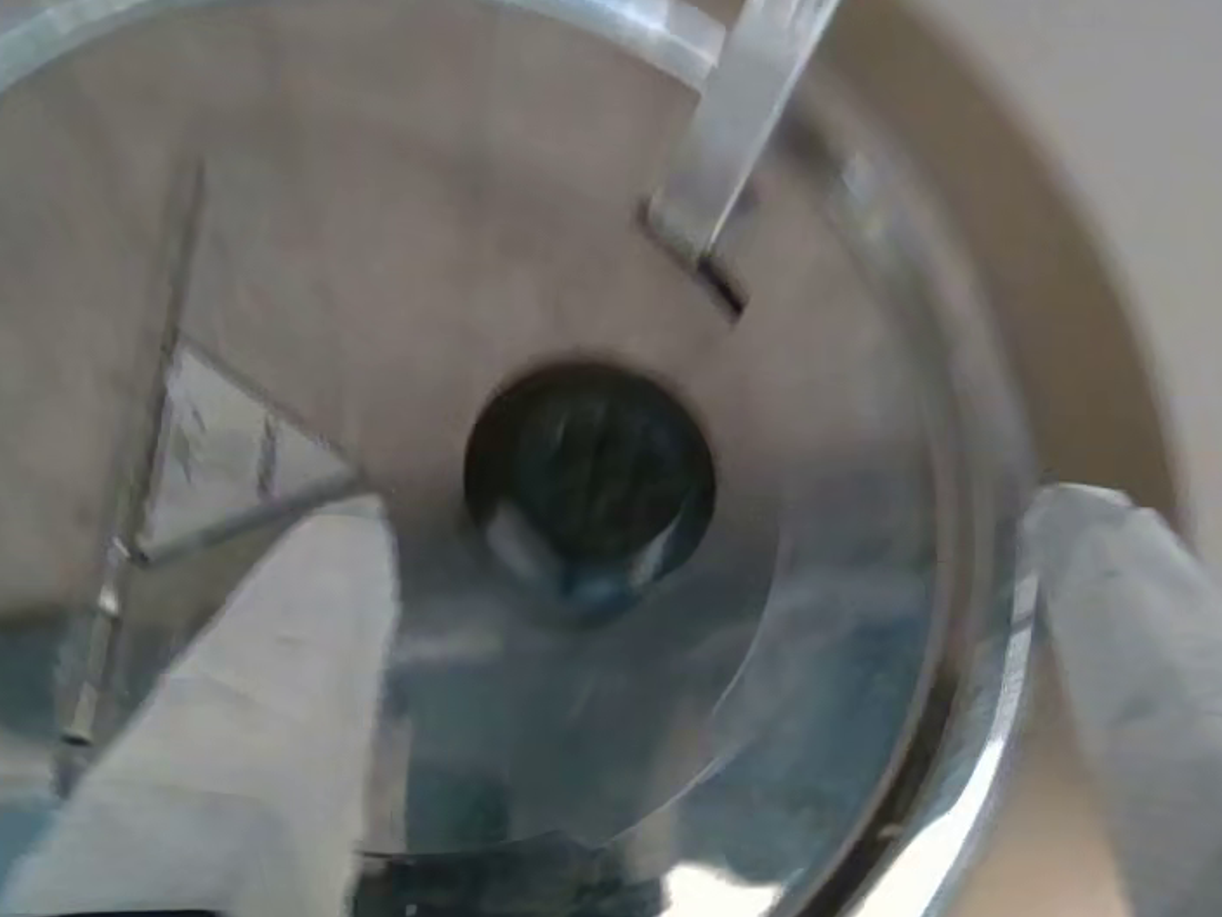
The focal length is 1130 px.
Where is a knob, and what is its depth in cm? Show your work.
Position in the image: (589, 480)
Edges: (512, 383), (666, 575)
Size in pixels = √((666 − 512)² + (575 − 383)²) = 246 px
Physical size ≈ 4.4 cm
Distance from the camera = focal length × physical size ÷ size in pixels = 1130 × 4.4 ÷ 246 = 20.2 cm
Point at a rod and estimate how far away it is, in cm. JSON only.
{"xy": [745, 106], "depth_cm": 21.8}
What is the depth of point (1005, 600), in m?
0.22
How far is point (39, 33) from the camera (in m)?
0.22
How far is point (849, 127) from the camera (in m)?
0.24
